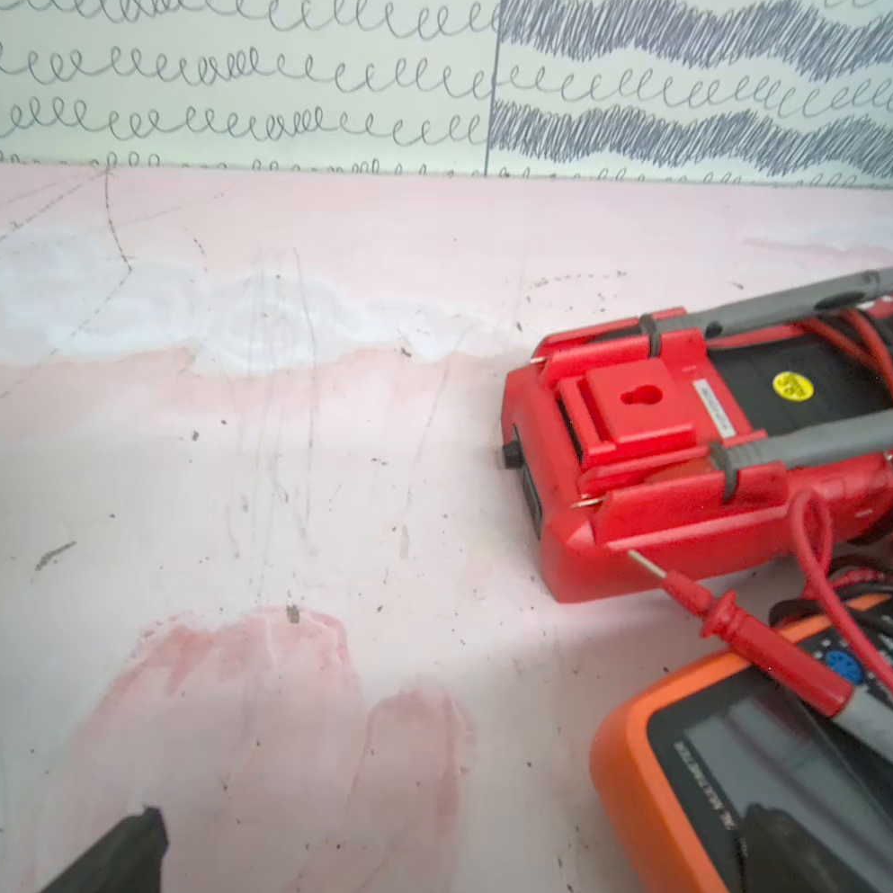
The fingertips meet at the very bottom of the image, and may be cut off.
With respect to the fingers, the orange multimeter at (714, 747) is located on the right.
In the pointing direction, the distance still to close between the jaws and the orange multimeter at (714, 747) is 1.4 in.
